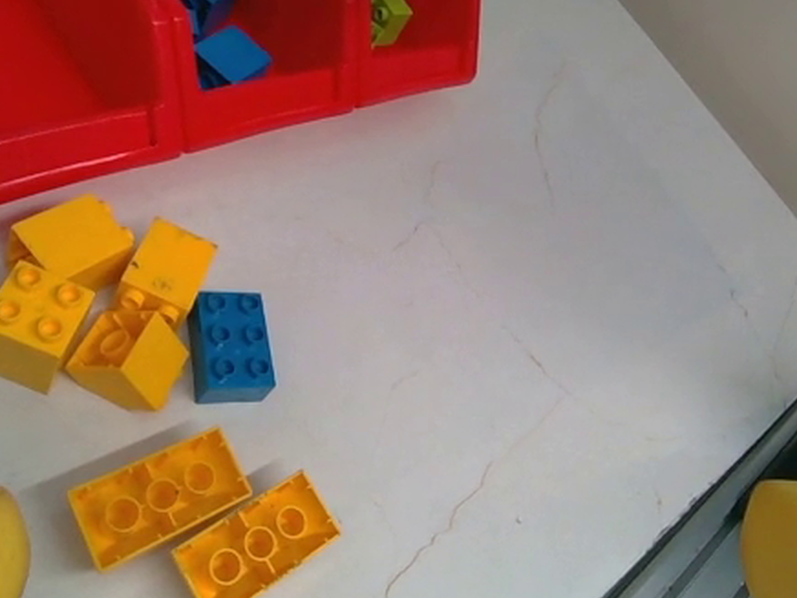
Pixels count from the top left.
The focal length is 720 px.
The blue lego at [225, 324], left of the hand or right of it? Left
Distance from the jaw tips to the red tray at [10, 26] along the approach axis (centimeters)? About 32.6 cm
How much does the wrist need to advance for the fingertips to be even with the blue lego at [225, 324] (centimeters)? About 21.0 cm
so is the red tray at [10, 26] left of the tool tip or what Yep
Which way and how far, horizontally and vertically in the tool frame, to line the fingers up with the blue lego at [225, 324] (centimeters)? Left by 6.8 cm, down by 9.7 cm
